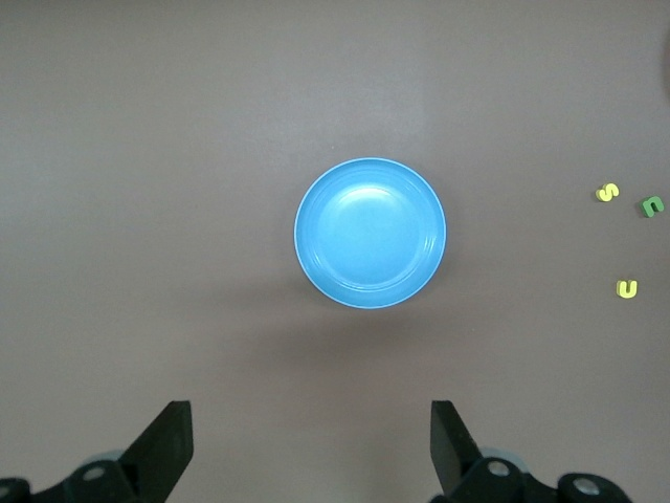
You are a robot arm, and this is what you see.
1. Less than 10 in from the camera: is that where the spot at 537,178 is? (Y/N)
N
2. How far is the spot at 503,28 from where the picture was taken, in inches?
From the lens, the spot at 503,28 is about 20.0 in away.
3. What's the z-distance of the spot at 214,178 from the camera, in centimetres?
Looking through the camera, the spot at 214,178 is about 53.9 cm away.
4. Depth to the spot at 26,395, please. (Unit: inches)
The distance from the camera to the spot at 26,395 is 23.2 in.
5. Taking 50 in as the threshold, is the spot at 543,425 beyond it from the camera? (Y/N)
N
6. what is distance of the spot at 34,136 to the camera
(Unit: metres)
In camera coordinates, the spot at 34,136 has a depth of 0.532 m.
